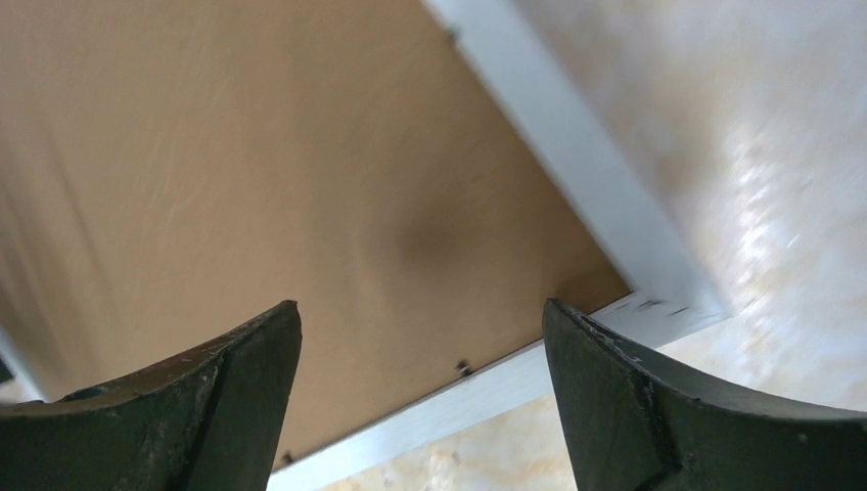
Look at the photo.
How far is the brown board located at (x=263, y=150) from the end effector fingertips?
around 0.114 m

